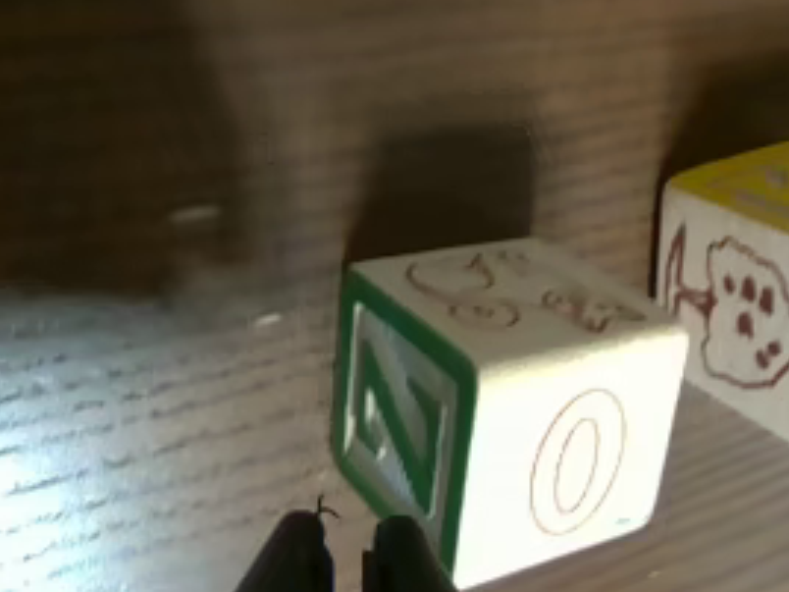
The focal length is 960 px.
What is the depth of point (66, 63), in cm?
9.7
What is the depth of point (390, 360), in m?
0.113
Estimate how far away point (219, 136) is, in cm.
10.8
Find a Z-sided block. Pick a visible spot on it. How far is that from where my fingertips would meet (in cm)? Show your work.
Where the fingertips would meet: pixel (339, 564), depth ≈ 9.5 cm
Z-sided block: pixel (507, 357), depth ≈ 10.0 cm
Forward = object depth - fingertip depth = 10.0 - 9.5 = 0.5 cm
Right of the fingertips ≈ 1.7 cm
Down from the fingertips ≈ -2.0 cm
Total distance = √(forward² + right² + down²) = √(0.5² + 1.7² + (-2.0)²) = 2.7 cm
